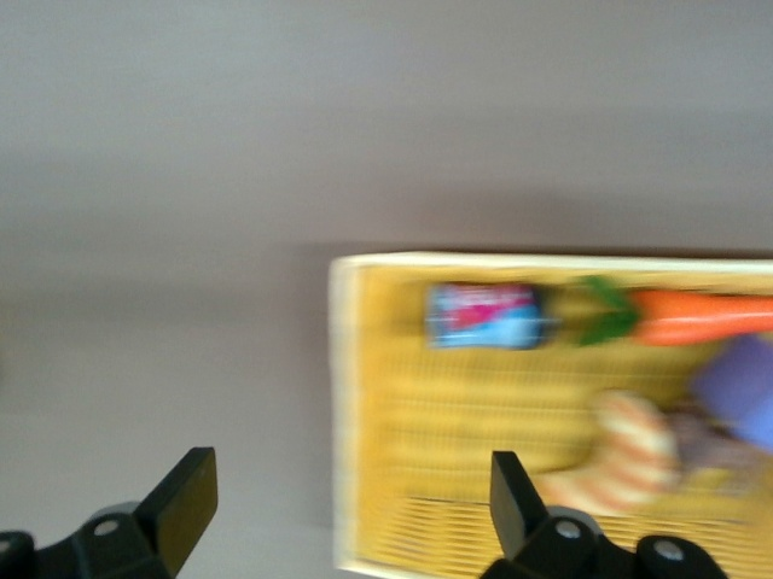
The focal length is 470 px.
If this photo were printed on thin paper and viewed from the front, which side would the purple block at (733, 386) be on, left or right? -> right
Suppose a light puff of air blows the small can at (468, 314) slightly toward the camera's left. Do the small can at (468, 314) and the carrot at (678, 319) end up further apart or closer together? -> further apart
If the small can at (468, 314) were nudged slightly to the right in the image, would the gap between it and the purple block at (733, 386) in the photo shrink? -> yes
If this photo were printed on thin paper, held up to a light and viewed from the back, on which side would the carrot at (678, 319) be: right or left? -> left
